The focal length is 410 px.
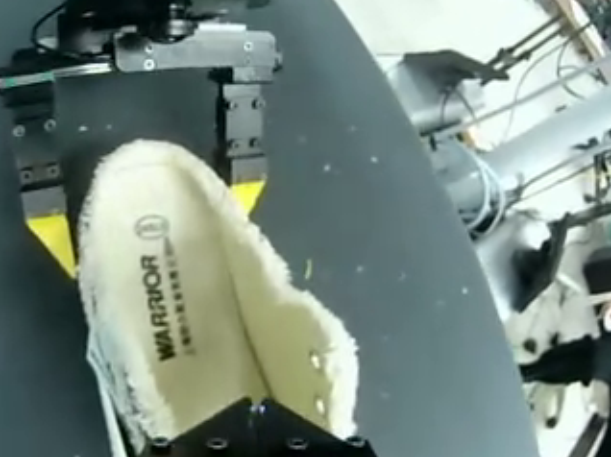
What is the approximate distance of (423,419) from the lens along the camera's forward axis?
0.258 m

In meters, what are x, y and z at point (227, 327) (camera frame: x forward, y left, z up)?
(0.191, 0.037, -0.048)

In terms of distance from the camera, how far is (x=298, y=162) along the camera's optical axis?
0.268 m

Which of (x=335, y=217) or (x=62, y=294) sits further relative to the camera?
(x=335, y=217)

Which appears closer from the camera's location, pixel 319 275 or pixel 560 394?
pixel 319 275

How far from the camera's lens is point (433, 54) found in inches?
35.82

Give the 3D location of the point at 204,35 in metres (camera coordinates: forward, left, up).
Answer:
(0.159, 0.041, 0.085)

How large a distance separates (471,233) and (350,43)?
858mm

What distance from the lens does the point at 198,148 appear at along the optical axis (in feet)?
0.787

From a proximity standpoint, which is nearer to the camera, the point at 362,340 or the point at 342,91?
the point at 362,340

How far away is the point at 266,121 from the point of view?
26.7cm

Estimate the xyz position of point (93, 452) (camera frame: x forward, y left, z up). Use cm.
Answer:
(16.5, 10.7, -11.5)

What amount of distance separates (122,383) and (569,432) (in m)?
2.040

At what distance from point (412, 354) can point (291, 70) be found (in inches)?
8.77

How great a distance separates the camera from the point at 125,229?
177 millimetres

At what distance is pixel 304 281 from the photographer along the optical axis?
245 mm

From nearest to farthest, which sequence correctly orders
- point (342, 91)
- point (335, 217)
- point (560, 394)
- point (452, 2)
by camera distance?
point (335, 217)
point (342, 91)
point (560, 394)
point (452, 2)

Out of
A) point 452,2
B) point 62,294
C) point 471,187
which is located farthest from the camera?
point 452,2

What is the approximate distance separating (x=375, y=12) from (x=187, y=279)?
5.593 ft

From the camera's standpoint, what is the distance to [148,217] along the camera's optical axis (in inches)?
7.28

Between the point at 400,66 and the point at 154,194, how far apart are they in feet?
3.216

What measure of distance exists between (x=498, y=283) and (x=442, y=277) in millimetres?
758

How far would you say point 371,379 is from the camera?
0.248m
